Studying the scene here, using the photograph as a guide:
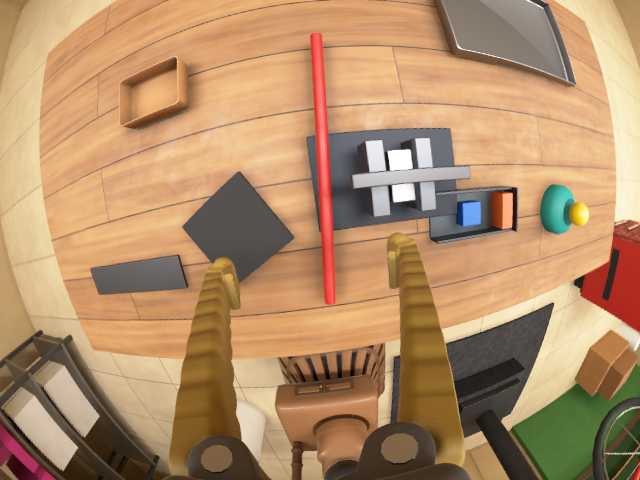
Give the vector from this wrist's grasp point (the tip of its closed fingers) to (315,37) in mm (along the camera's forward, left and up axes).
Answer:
(85, -1, 355)

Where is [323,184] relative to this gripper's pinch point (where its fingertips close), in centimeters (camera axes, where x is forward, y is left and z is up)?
(14.8, -1.3, 10.9)

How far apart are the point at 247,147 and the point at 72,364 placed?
107.76 inches

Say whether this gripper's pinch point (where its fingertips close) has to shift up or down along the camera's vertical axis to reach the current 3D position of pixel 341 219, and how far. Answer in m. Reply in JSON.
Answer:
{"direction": "up", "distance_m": 0.058}

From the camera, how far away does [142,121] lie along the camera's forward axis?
1.135 ft

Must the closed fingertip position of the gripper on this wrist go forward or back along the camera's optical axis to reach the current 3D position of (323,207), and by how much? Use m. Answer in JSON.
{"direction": "forward", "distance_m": 0.157}

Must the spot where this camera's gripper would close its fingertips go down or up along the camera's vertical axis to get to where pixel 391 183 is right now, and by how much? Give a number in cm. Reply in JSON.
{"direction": "up", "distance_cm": 9.7}

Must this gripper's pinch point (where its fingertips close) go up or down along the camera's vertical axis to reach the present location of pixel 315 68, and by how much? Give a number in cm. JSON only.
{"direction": "up", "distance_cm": 29.5}

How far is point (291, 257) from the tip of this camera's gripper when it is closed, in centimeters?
21.7

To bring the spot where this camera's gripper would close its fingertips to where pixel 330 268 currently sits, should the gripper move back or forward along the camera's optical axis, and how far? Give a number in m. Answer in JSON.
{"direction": "forward", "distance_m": 0.181}

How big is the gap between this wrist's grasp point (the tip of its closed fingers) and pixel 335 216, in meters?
0.193

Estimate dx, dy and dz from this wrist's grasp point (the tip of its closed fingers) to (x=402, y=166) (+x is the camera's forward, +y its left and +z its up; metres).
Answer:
(0.119, -0.131, 0.134)

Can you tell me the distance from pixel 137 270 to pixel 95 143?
0.305 meters

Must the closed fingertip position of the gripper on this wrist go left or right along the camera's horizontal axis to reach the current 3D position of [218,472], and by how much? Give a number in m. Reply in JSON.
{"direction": "left", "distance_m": 0.016}

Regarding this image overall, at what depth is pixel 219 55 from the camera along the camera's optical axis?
34.8 centimetres

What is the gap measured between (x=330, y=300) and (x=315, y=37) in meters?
0.450

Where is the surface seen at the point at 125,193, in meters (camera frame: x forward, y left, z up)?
(0.401, 0.398, 0.095)

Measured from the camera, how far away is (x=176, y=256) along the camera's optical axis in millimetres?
427

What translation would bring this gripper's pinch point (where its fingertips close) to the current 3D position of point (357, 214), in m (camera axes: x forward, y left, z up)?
(0.180, -0.070, 0.066)

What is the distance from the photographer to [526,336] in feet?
5.057
